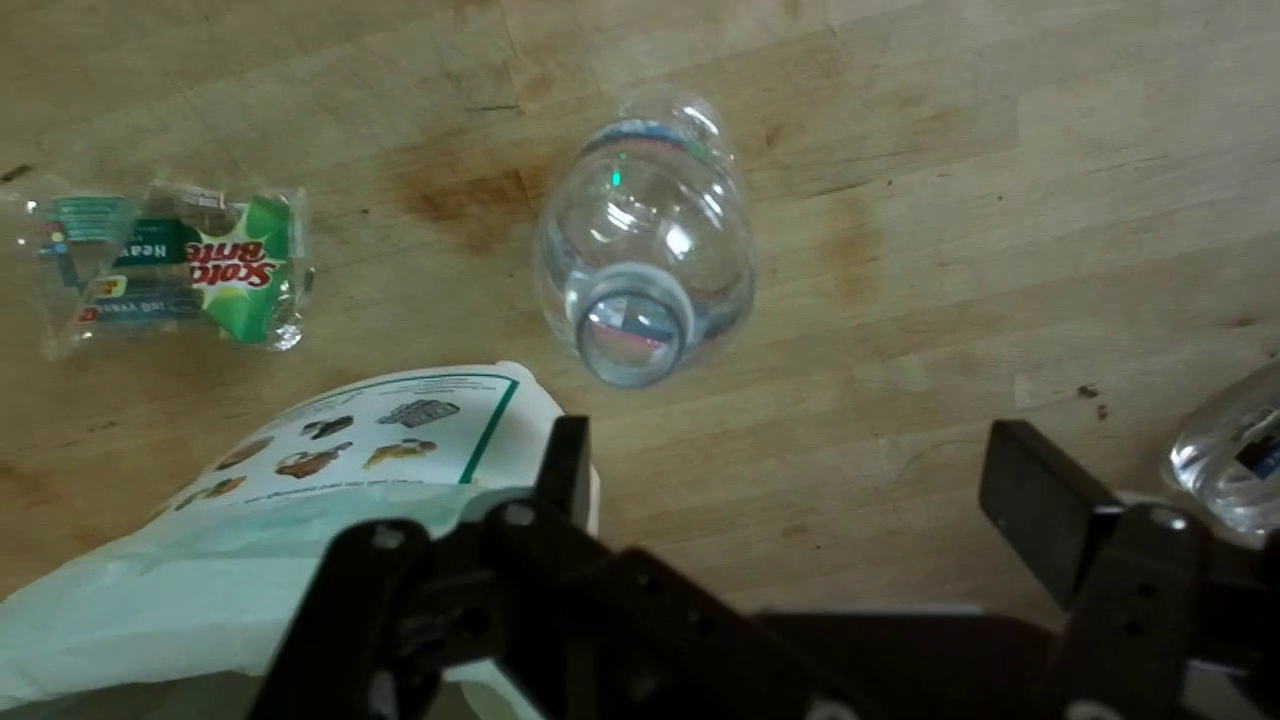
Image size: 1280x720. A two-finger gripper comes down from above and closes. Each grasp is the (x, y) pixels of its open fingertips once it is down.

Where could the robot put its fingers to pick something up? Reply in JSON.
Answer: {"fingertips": [[612, 403], [736, 179]]}

